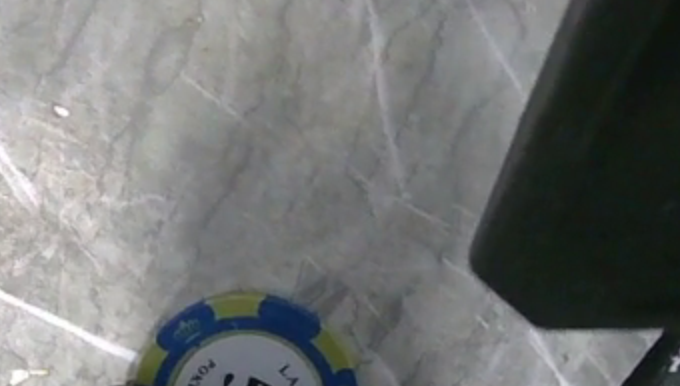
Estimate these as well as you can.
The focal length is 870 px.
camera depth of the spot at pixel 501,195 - 0.066 m.
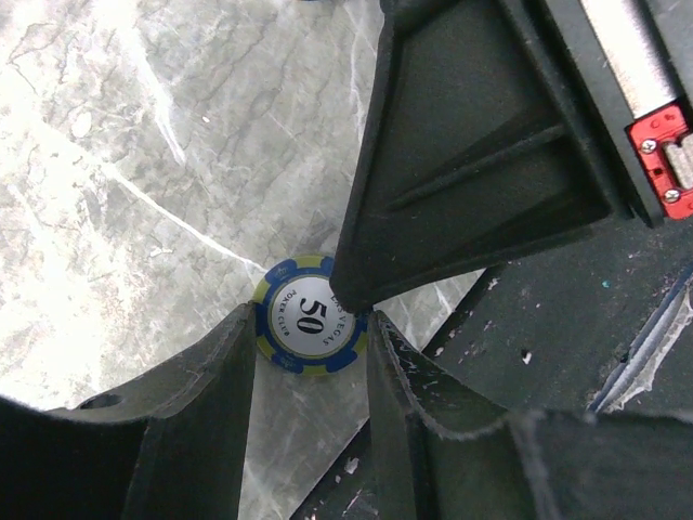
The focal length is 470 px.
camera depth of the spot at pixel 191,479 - 0.072 m.
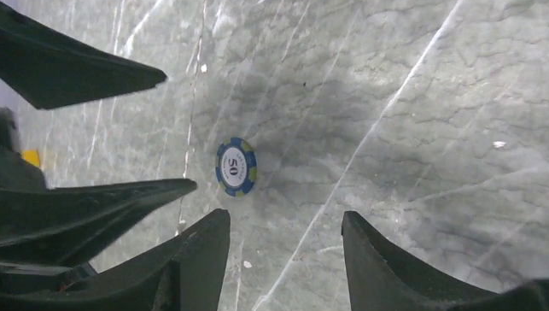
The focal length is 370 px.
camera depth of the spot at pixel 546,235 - 0.130 m.
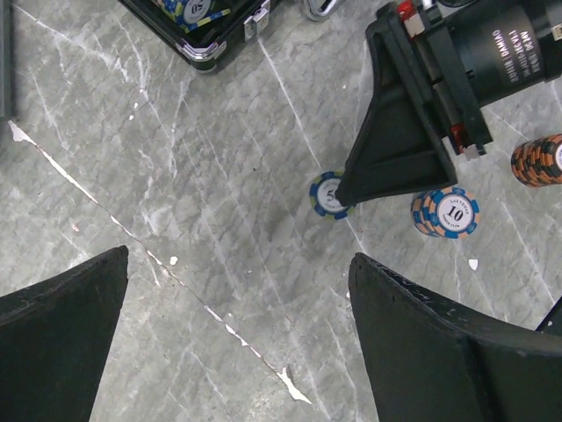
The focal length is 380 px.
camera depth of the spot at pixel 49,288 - 0.095 m.
